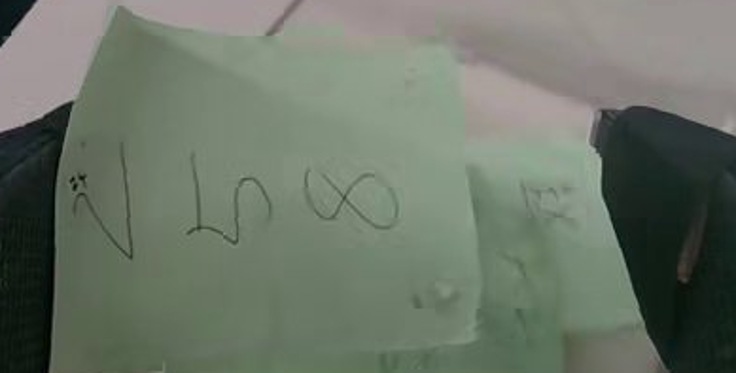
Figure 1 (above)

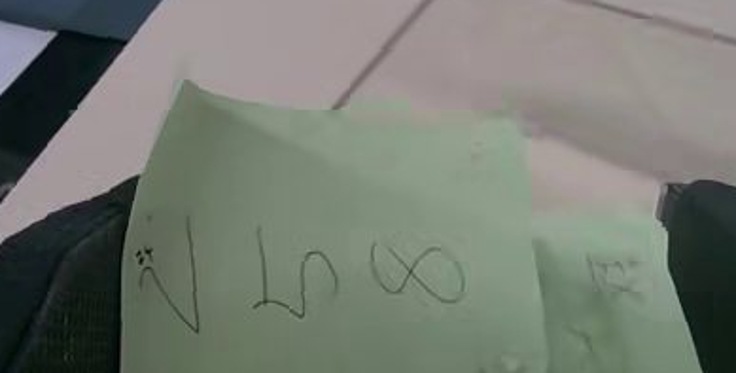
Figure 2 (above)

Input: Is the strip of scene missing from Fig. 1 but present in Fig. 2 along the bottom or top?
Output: top
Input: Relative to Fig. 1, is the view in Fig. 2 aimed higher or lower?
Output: higher
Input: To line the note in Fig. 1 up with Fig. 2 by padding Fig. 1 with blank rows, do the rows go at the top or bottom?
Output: top
